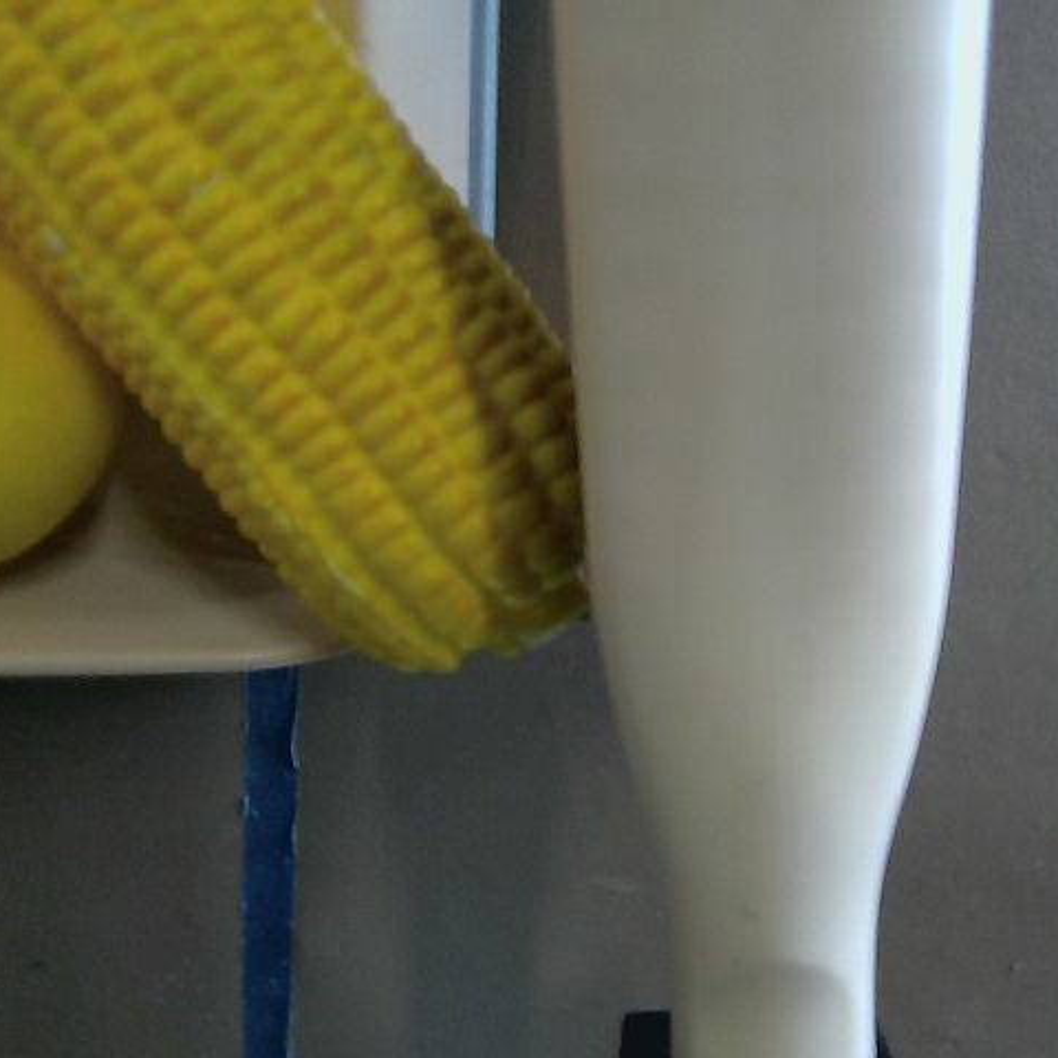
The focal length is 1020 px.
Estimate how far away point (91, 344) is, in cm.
12.2
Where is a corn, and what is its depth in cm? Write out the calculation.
Pixel: (283, 331)
Opposite edges: (142, 402), (439, 177)
Span in pixels = sqrt((439 - 142)^2 + (402 - 177)^2) = 373 px
Real span: about 4.2 cm
Depth = focal length * real span / span in pixels = 1020 * 4.2 / 373 = 11.5 cm
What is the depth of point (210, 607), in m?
0.149
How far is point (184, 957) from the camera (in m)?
0.205
